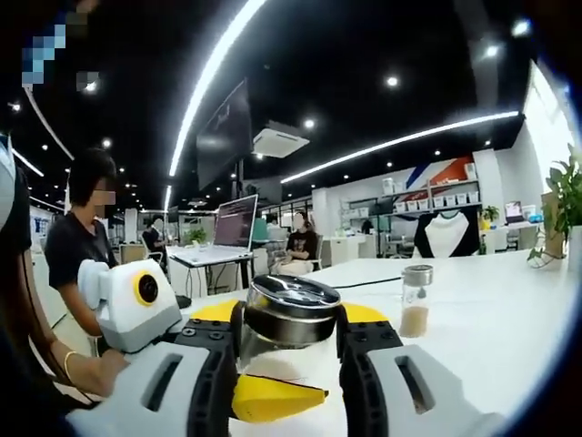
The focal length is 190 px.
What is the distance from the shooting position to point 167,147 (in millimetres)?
3316

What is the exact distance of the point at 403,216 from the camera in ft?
14.771

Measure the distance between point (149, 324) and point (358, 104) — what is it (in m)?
3.463

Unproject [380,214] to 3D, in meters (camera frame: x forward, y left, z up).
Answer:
(3.572, -1.856, 0.082)

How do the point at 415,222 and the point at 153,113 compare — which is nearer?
the point at 153,113

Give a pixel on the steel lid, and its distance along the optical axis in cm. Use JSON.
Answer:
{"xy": [292, 309], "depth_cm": 8.6}

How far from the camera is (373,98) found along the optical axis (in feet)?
8.010

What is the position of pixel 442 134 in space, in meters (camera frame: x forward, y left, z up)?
(3.071, -3.584, 1.963)

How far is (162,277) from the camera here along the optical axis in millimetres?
135

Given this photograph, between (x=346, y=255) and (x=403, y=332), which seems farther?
(x=346, y=255)

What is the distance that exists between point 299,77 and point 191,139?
2.428 meters

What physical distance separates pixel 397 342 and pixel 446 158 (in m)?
5.716

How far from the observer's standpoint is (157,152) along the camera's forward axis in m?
3.373

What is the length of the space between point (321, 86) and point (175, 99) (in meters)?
2.164

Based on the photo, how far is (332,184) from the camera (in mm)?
5848

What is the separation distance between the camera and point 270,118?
9.974 feet

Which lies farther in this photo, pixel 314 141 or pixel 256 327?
pixel 314 141

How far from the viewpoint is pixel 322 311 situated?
0.089 m

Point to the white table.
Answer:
(491, 309)
